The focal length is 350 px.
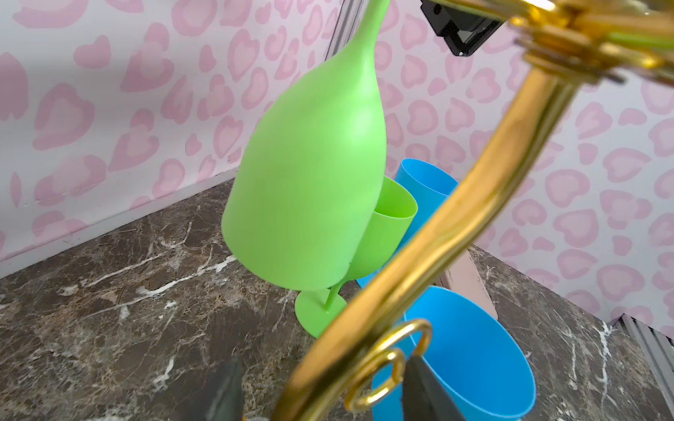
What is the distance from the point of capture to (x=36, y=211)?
355 mm

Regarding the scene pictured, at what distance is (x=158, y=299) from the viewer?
1.187 ft

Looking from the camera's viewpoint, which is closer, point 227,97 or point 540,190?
point 227,97

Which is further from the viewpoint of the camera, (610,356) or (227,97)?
(610,356)

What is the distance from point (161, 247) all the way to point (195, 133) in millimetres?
178

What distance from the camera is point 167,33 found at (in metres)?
0.387

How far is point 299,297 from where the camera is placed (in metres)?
0.432

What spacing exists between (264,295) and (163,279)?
4.39 inches

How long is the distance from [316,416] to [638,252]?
0.819 metres

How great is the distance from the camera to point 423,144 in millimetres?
777

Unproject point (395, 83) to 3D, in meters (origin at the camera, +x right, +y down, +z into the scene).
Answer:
(0.125, -0.262, 0.754)

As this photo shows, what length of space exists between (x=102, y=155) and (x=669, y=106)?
2.793 ft

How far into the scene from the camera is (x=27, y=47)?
276mm

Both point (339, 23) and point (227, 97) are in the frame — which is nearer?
point (227, 97)

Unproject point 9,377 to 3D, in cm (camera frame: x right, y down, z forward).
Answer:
(-24.7, 11.6, 26.5)

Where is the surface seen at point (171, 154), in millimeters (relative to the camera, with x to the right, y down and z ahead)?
(-237, -77, 486)

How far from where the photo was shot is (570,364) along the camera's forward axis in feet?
1.756

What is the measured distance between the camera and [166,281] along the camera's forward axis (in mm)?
381

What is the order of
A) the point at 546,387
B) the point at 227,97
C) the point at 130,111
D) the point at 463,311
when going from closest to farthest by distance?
1. the point at 463,311
2. the point at 130,111
3. the point at 546,387
4. the point at 227,97

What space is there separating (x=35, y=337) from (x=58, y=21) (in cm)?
25.5

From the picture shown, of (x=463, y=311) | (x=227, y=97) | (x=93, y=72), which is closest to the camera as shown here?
(x=463, y=311)

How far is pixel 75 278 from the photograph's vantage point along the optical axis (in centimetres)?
34.4

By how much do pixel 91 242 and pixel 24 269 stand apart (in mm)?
62
